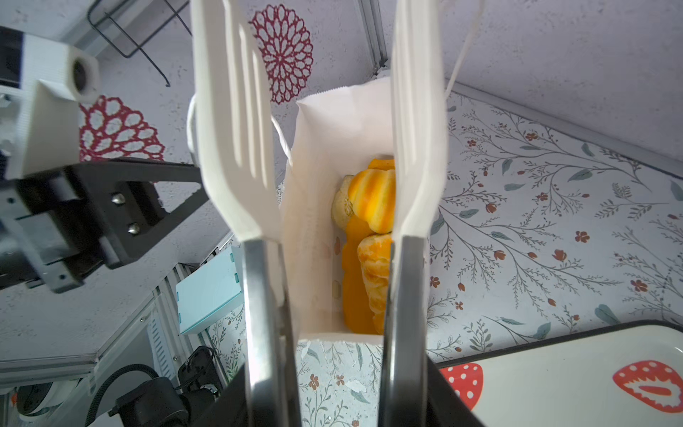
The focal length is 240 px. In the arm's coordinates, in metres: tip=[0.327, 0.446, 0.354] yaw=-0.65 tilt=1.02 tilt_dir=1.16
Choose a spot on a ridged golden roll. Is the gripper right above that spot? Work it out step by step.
Ridged golden roll: at (372, 199)
Going straight down, the gripper lands at: (336, 344)
Error right in the picture ≈ -0.005 m (measured in the arm's xy plane; from this camera angle, the point appears right of the landing spot)
Error up in the picture ≈ 0.128 m
Picture right, in the arm's axes = (cos(yaw), sin(yaw)) = (cos(-0.65), sin(-0.65)) = (0.796, -0.605)
Picture up, in the arm's axes = (-sin(yaw), cos(yaw)) = (0.605, 0.796)
Move = error right * picture right + error up * picture up = -0.005 * (0.796, -0.605) + 0.128 * (0.605, 0.796) = (0.073, 0.105) m
Target = tip + move = (0.327, 0.446) + (0.073, 0.105) = (0.400, 0.551) m
Length of the move = sqrt(0.073^2 + 0.105^2) = 0.128 m
Lined up (within 0.02 m)? 0.128 >= 0.02, so no
